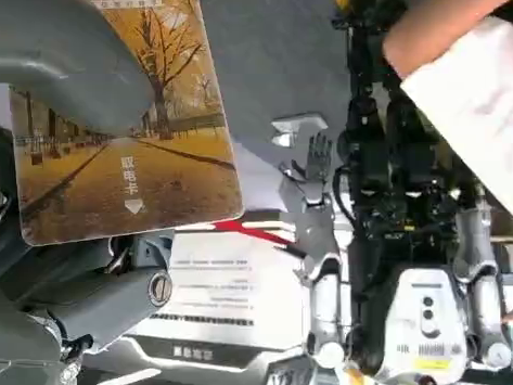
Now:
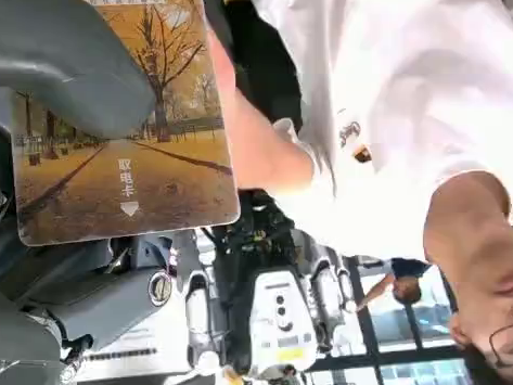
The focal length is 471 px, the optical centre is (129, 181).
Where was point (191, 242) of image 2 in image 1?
[328, 221]
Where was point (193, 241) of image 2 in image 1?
[331, 220]
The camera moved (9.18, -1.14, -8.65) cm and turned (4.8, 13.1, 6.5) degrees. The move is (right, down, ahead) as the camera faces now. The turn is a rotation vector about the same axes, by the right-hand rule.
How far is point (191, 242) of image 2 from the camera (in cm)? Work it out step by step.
Match in image 1: (328, 221)
Lens distortion: small
Corrected for the turn = (328, 221) rotated by (-4.8, -13.1, -6.5) degrees = (217, 241)
Shift in x = 217 - 191 = 26 px
Pixels from centre = 217 - 129 = 88 px
Depth = (focal length * move right - pixels from centre * move ahead) / shift = (471 * 9.18 - 88 * (-8.65)) / 26 = (4323.78 - (-761.2)) / 26 = 5084.98 / 26 = 195.6 cm
